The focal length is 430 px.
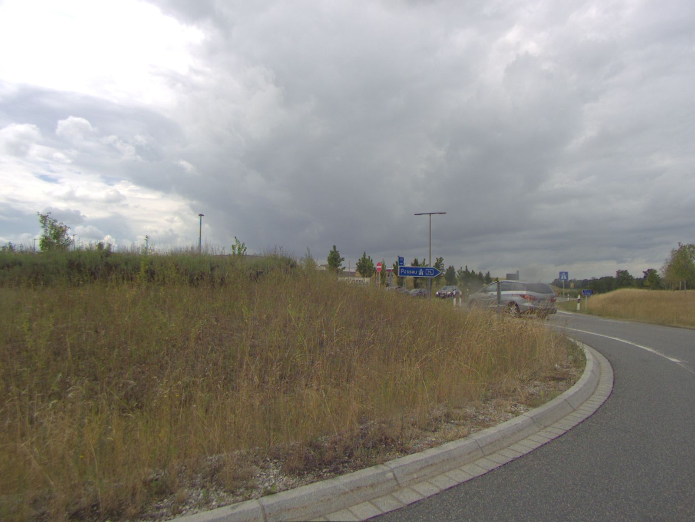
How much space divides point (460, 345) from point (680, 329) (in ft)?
34.2

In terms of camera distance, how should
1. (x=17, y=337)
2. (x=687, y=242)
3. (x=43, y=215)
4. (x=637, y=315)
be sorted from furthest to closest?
(x=687, y=242) → (x=637, y=315) → (x=43, y=215) → (x=17, y=337)

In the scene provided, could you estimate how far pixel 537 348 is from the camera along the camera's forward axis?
7547 millimetres

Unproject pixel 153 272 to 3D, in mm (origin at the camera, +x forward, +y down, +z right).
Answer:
(8427, 213, -3899)

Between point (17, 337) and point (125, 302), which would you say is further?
point (125, 302)

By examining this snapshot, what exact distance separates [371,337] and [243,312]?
2.33 meters

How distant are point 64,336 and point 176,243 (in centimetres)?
641

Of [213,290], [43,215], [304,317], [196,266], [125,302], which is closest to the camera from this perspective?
[125,302]

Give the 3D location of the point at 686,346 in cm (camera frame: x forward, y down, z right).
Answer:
(1015, 188, 777)

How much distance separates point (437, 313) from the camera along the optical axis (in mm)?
10218

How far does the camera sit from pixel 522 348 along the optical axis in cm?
739

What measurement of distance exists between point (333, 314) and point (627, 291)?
36.7 m

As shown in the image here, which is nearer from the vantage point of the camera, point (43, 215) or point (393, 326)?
point (393, 326)

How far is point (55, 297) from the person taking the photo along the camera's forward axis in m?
6.81

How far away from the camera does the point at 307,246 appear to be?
190 ft

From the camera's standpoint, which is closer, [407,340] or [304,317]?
[304,317]

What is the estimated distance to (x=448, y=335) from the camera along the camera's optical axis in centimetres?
865

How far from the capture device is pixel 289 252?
13104 mm

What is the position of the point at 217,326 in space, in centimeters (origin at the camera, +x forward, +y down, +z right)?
(653, 98, -202)

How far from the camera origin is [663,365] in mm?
7652

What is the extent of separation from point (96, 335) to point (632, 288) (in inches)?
1678

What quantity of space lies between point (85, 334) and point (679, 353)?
10.9 metres

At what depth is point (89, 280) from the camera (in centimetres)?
740
